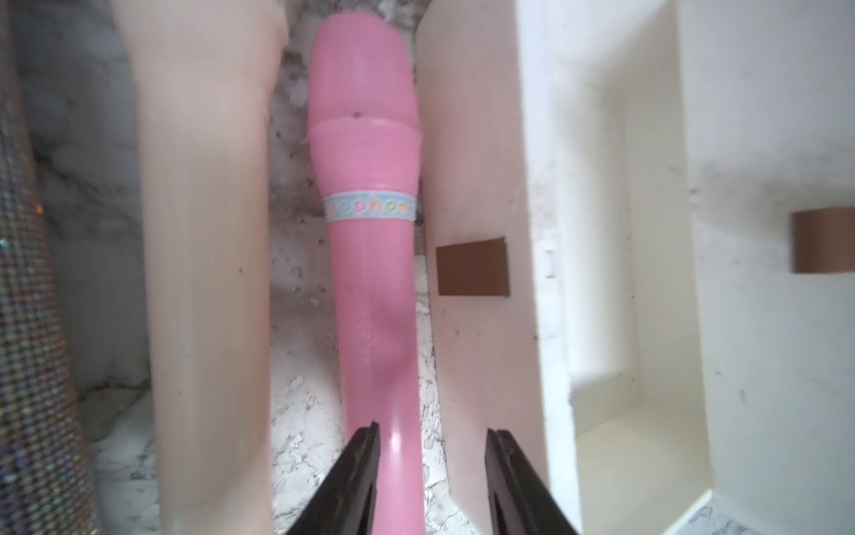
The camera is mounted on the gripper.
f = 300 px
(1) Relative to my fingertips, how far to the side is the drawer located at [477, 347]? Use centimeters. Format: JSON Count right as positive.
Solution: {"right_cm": 1.9}
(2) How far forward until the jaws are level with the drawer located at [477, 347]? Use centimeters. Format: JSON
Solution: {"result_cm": 3.8}
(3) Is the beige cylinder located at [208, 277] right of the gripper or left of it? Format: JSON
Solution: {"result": "left"}
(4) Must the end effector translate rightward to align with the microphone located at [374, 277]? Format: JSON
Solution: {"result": false}
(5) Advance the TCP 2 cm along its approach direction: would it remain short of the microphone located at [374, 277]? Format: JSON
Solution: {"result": true}
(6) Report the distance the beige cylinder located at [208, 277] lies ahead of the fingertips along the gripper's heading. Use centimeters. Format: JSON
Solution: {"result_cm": 1.6}
